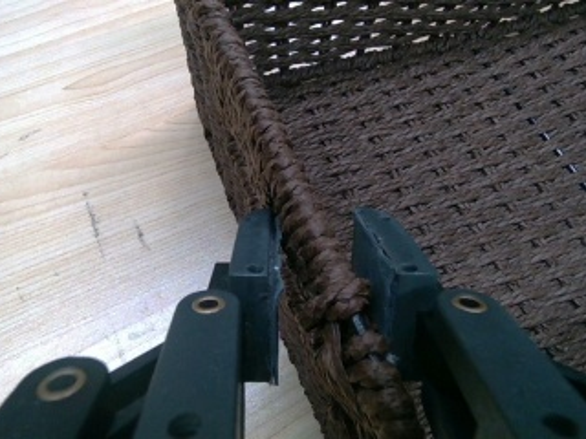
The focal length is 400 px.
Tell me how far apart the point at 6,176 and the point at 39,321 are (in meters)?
0.09

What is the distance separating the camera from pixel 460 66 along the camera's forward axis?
0.25m

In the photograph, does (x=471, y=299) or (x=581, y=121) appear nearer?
(x=471, y=299)

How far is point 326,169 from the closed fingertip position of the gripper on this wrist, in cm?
10.5

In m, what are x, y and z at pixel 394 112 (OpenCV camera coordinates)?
(0.058, -0.061, 0.230)

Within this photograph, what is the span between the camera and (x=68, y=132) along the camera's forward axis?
0.23 m

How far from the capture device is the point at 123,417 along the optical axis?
0.202 ft

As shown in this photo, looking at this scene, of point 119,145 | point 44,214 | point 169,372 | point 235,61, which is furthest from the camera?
point 119,145

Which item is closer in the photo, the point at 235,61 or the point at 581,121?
the point at 235,61

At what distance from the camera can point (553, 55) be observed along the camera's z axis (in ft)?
0.84

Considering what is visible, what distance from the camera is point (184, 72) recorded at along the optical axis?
256 mm

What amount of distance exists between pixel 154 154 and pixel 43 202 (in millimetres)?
66

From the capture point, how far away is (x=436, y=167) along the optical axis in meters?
0.21

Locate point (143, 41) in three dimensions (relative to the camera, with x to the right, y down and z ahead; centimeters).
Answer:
(-10.2, -12.2, 26.6)

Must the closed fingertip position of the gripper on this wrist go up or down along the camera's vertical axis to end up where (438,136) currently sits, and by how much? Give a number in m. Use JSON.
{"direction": "up", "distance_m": 0.048}

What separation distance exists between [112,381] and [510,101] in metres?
0.25

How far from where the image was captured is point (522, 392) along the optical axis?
2.07 inches

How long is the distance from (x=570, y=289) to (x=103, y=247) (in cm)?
22.8

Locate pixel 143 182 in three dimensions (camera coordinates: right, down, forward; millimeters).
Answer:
(-84, -21, 220)

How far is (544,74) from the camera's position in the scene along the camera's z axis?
248 mm

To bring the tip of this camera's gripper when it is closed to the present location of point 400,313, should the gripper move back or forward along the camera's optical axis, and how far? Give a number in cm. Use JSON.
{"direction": "back", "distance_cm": 3.4}

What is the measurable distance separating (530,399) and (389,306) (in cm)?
3.0

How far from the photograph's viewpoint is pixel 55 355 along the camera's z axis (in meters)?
0.18

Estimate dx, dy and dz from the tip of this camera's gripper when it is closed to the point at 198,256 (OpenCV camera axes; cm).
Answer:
(-5.4, 1.7, 9.2)

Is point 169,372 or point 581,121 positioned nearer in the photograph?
point 169,372

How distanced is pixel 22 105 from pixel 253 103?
205 millimetres

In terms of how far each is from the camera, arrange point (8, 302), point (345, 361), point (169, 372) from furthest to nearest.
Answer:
point (8, 302) > point (345, 361) > point (169, 372)
